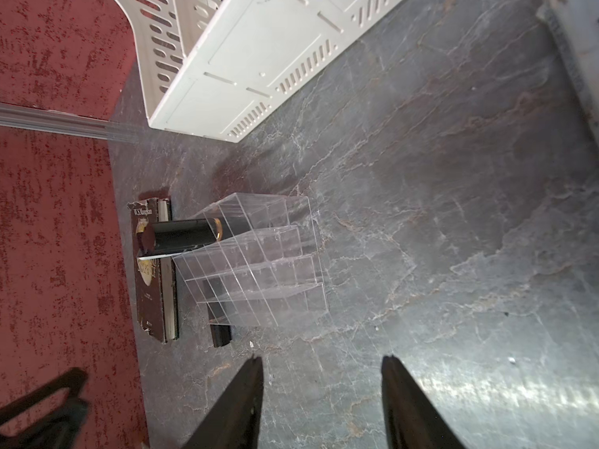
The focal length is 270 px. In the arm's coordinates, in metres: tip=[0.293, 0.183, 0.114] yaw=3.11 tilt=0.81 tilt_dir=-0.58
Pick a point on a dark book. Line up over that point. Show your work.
Dark book: pixel (154, 270)
Spot straight below the gripper: (428, 297)
Error right in the picture ≈ -0.423 m
Error up in the picture ≈ -0.051 m (as if seen from straight overhead; perspective puts the point's pixel above the landing spot)
Picture right, in the arm's axes = (cos(yaw), sin(yaw)) = (cos(3.11), sin(3.11)) = (-1.000, 0.032)
Picture up, in the arm's axes = (-sin(yaw), cos(yaw)) = (-0.032, -1.000)
Move = error right × picture right + error up × picture up = -0.423 × (-1.000, 0.032) + (-0.051) × (-0.032, -1.000) = (0.425, 0.037) m
Target = tip + move = (0.293, 0.183) + (0.425, 0.037) = (0.718, 0.220) m
Length of the move = √(0.425² + 0.037²) = 0.427 m
Lined up already (within 0.02 m)? 0.427 ≥ 0.02, so no
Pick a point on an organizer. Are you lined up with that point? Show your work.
Organizer: pixel (231, 47)
Spot straight below the gripper: (428, 297)
Error right in the picture ≈ -0.103 m
Error up in the picture ≈ 0.150 m
Picture right, in the arm's axes = (cos(yaw), sin(yaw)) = (cos(3.11), sin(3.11)) = (-1.000, 0.032)
Picture up, in the arm's axes = (-sin(yaw), cos(yaw)) = (-0.032, -1.000)
Move = error right × picture right + error up × picture up = -0.103 × (-1.000, 0.032) + 0.150 × (-0.032, -1.000) = (0.098, -0.153) m
Target = tip + move = (0.293, 0.183) + (0.098, -0.153) = (0.391, 0.030) m
Length of the move = √(0.098² + (-0.153)²) = 0.182 m
Lined up (within 0.02 m)? 0.182 ≥ 0.02, so no
